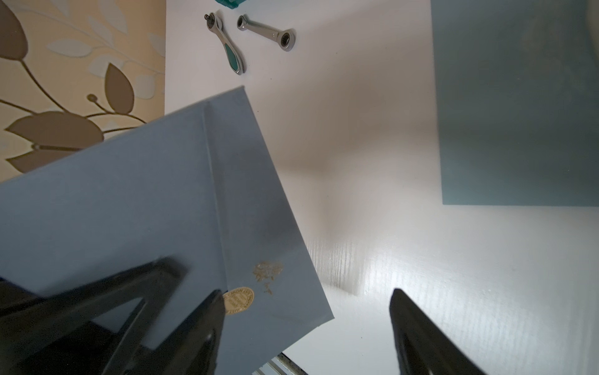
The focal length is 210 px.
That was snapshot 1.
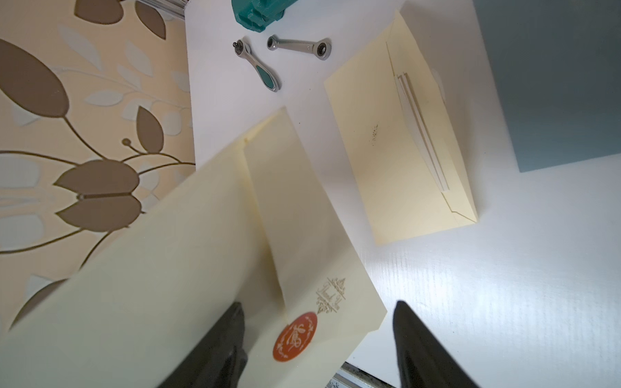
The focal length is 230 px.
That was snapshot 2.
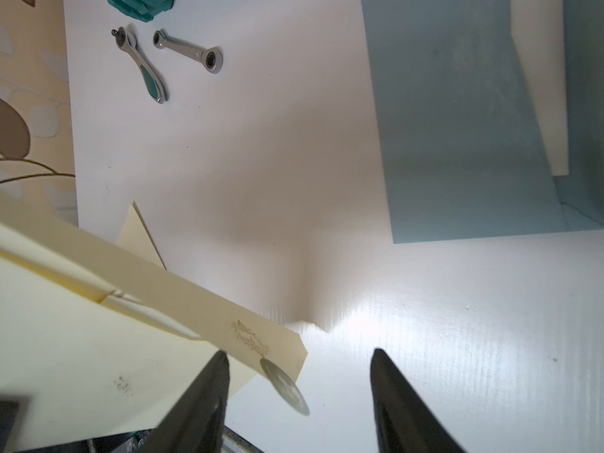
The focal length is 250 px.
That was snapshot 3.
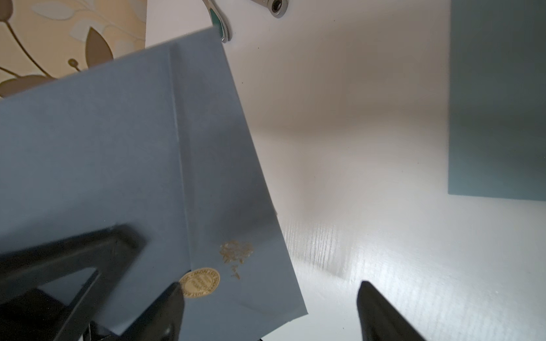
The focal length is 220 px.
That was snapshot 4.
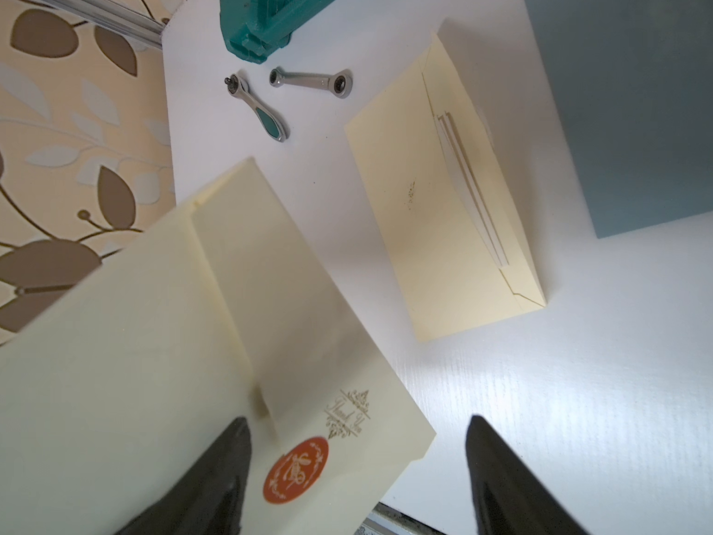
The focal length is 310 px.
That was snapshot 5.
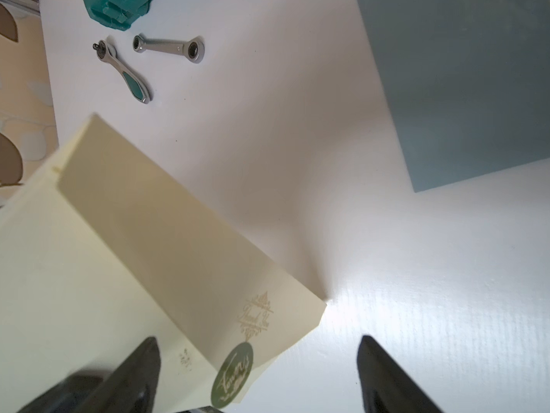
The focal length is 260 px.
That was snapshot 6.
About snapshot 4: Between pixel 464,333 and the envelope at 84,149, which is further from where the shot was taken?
Pixel 464,333
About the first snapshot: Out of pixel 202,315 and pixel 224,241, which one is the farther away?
Pixel 224,241
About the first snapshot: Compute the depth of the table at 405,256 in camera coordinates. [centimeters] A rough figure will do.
20 centimetres
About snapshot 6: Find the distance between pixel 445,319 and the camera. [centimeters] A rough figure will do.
19 centimetres
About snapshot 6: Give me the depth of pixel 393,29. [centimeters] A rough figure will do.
19 centimetres
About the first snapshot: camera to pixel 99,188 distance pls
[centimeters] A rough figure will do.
8 centimetres
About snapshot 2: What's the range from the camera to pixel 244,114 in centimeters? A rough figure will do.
45 centimetres
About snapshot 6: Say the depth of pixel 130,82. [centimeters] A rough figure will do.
35 centimetres
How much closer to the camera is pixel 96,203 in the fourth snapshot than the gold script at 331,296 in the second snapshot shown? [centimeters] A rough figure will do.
4 centimetres
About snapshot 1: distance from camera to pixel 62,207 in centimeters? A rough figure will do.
8 centimetres
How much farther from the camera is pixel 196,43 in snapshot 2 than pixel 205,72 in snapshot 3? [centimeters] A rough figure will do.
29 centimetres
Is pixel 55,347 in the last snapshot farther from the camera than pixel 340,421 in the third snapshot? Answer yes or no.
No
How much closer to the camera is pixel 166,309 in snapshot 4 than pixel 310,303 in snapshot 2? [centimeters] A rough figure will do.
5 centimetres
